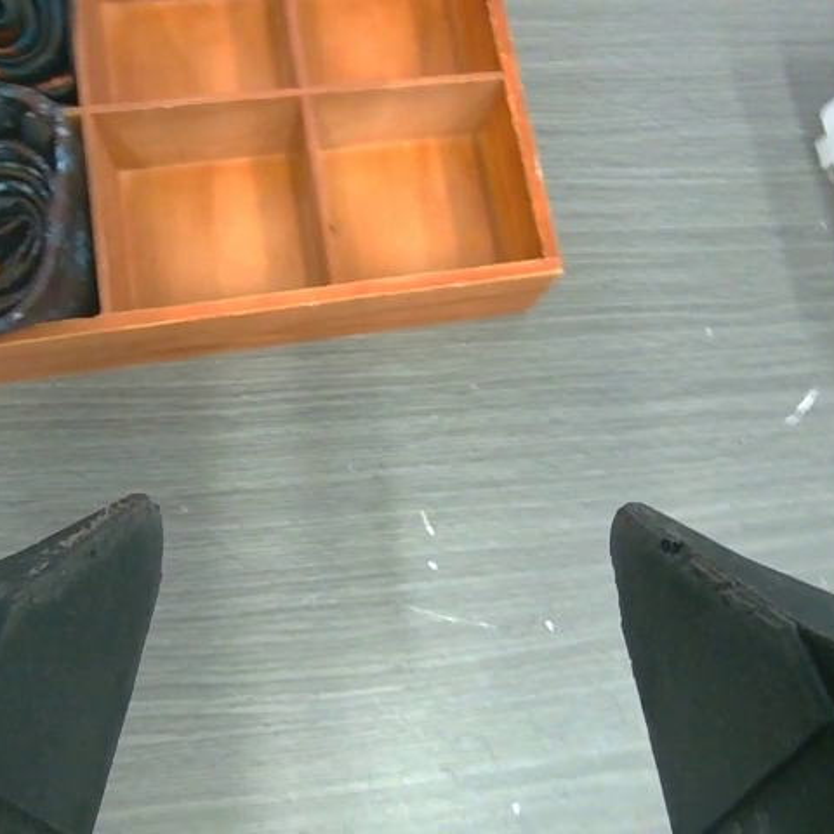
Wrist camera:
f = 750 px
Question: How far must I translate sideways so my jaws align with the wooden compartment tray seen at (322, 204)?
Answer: Estimate: 1.1 inches left.

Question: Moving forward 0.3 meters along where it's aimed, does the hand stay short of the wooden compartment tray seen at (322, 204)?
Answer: no

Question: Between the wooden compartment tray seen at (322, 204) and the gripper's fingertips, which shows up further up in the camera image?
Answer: The wooden compartment tray seen at (322, 204) is further up in the camera image.

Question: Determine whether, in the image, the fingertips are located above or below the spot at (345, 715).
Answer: In the image, the fingertips are above the spot at (345, 715).

